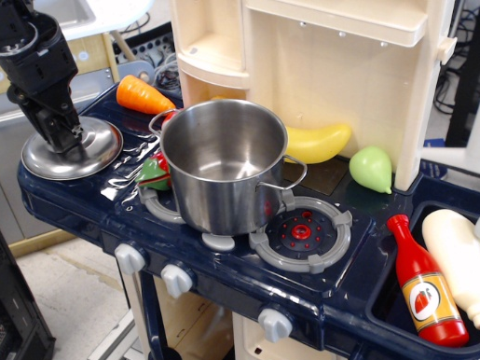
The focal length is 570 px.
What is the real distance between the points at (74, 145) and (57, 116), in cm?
4.7
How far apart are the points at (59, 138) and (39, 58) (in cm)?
7.0
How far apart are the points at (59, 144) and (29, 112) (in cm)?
4.4
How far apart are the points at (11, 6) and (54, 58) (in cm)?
5.6
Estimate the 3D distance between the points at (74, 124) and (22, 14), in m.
0.090
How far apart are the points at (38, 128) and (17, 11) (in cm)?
13.0
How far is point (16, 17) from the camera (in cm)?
41.8
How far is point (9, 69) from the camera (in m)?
0.458
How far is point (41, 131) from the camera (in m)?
0.529
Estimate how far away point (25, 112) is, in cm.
50.5
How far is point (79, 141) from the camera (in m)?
0.521
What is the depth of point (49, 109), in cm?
47.2
